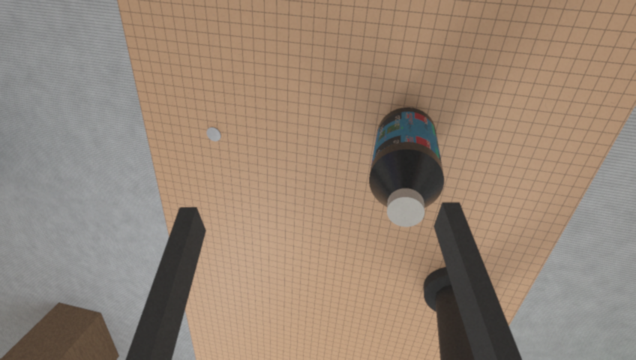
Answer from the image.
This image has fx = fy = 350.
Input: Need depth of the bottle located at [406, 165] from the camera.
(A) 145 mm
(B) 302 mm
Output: B
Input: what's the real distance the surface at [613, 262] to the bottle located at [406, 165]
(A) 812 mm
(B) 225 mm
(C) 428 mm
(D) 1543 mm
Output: D
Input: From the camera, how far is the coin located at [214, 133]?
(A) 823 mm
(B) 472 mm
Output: B
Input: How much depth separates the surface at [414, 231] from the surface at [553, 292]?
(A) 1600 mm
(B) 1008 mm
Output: B
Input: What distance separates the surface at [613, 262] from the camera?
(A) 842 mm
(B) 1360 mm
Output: B
